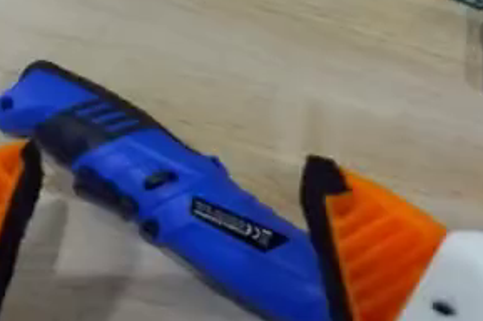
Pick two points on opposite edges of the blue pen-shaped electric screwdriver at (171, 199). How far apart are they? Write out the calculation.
True size ~ 4.8 cm
Edges: (147, 237), (202, 154)
Size in the image = sqrt((202 - 147)**2 + (237 - 154)**2) = 100 px
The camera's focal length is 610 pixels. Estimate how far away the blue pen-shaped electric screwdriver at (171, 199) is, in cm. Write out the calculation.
Depth = focal length * true size / size in the image = 610 * 4.8 / 100 = 29.3 cm
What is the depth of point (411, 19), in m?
0.415
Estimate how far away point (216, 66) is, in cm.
36.8
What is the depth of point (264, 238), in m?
0.275
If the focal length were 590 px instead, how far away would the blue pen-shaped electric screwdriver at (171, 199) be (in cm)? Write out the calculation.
Depth = focal length * true size / size in the image = 590 * 4.8 / 100 = 28.3 cm
